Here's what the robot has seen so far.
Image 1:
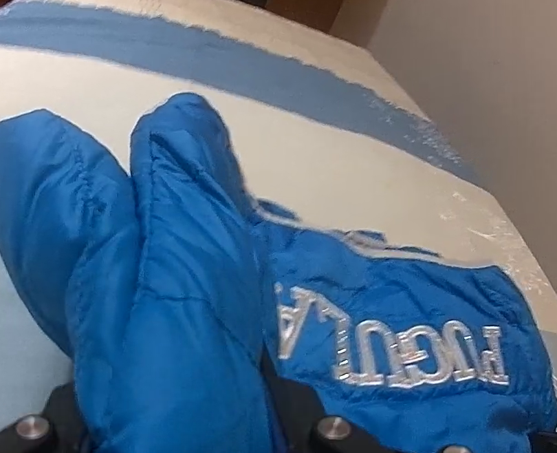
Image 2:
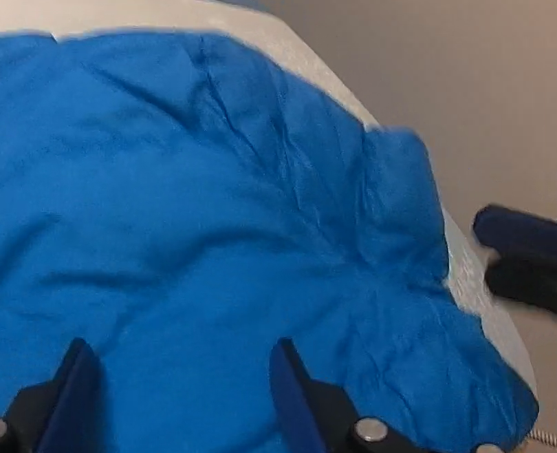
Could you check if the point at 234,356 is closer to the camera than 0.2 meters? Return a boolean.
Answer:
true
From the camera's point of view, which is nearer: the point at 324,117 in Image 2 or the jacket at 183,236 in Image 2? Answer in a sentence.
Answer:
The jacket at 183,236 in Image 2 is nearer the lens.
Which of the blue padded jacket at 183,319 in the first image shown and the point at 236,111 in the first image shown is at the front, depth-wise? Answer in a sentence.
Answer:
The closer one is the blue padded jacket at 183,319 in the first image shown.
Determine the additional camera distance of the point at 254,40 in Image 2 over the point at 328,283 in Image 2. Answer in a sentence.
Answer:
The point at 254,40 in Image 2 is 0.34 meters farther back.
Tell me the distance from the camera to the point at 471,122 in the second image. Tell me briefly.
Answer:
0.89 meters.
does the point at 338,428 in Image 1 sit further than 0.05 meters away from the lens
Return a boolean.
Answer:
true
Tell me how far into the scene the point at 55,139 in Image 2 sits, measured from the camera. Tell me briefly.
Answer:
Roughly 0.12 meters from the viewpoint.
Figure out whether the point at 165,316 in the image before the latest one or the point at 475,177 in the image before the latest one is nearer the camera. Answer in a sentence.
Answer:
It looks like the point at 165,316 in the image before the latest one is nearer.
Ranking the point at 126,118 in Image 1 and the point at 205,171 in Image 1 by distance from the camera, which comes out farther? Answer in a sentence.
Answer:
The point at 126,118 in Image 1 is farther.
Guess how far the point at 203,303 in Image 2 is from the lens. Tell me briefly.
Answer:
0.12 meters.
